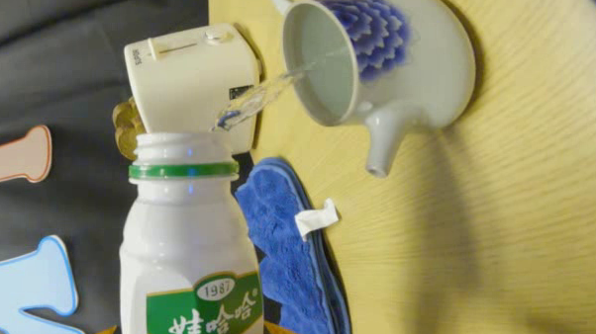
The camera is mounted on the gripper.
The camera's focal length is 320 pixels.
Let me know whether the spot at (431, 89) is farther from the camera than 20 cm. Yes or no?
No

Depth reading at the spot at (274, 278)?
42.6 cm

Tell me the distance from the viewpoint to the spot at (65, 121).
53.4 cm

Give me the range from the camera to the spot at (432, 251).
20.1 cm

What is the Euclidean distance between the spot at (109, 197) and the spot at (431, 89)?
54.3 cm

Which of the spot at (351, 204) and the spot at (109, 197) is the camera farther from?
The spot at (109, 197)

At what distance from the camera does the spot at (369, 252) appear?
28.4 cm

